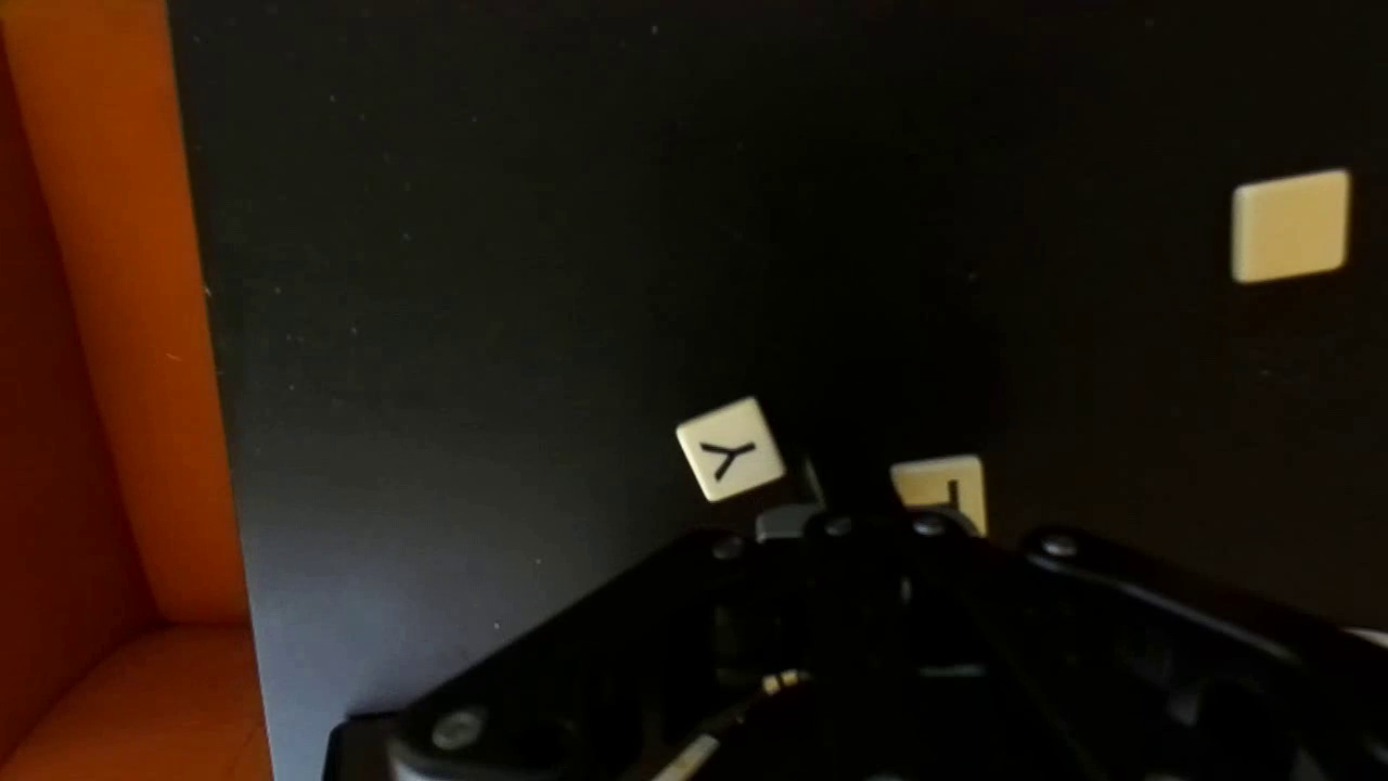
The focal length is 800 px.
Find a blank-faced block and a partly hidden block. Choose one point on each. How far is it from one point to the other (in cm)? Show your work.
Blank-faced block: pixel (1292, 225), depth ~ 15.5 cm
Partly hidden block: pixel (941, 487), depth ~ 17.6 cm
Offset across the image ~ 8.2 cm
Depth offset = 17.6 - 15.5 = 2.1 cm
Distance = sqrt(offset across the image**2 + depth offset**2) = sqrt(8.2**2 + 2.1**2) = 8.5 cm
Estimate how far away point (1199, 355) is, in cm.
16.5
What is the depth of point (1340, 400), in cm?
16.6
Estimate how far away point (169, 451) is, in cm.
69.2
